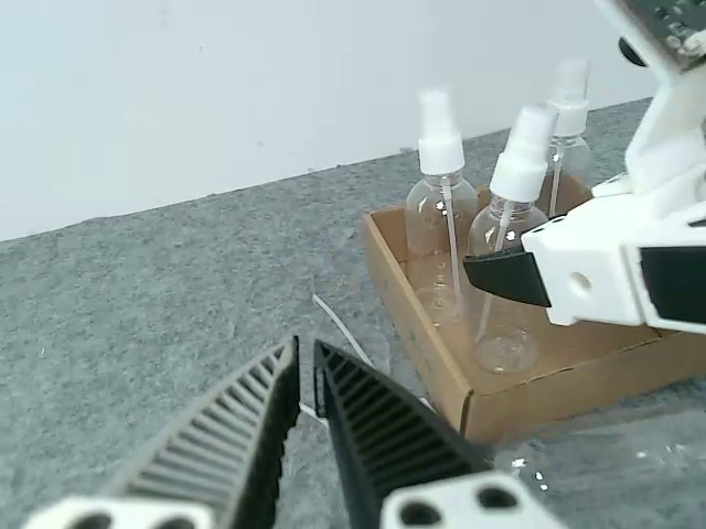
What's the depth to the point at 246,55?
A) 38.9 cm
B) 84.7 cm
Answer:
A) 38.9 cm
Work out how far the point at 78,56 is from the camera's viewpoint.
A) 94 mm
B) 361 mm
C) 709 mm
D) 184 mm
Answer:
B) 361 mm
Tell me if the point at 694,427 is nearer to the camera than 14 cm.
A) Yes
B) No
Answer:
B) No
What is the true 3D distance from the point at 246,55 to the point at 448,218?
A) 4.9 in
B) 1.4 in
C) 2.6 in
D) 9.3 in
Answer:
D) 9.3 in
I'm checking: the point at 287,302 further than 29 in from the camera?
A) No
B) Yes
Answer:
A) No
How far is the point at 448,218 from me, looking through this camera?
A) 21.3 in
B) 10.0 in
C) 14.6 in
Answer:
B) 10.0 in
